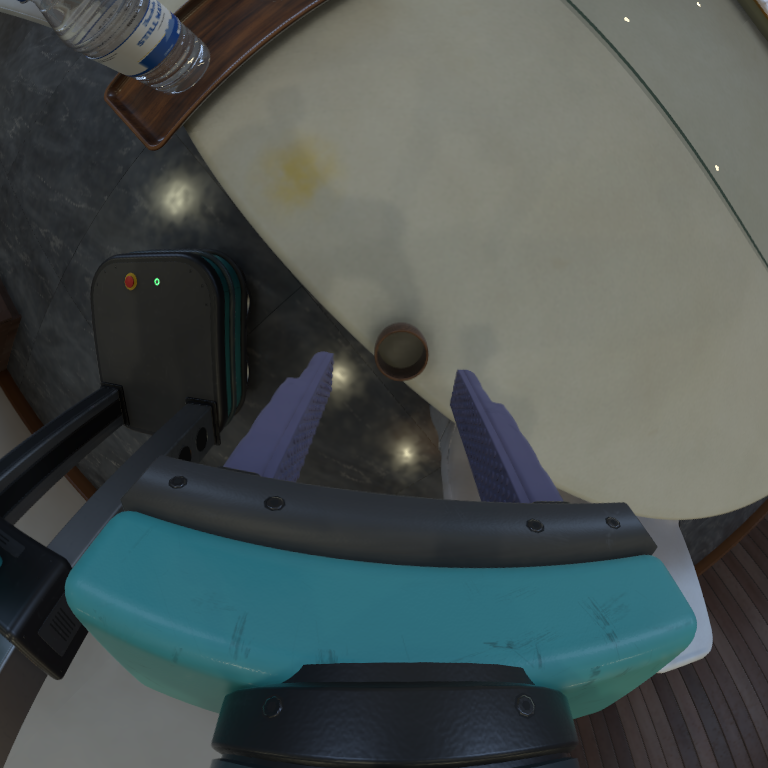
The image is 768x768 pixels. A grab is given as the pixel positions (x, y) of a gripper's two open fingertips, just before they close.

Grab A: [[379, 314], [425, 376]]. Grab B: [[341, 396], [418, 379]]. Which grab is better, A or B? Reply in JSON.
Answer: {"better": "A", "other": "slips"}

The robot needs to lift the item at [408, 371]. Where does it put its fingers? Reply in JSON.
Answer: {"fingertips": [[363, 351], [438, 344]]}

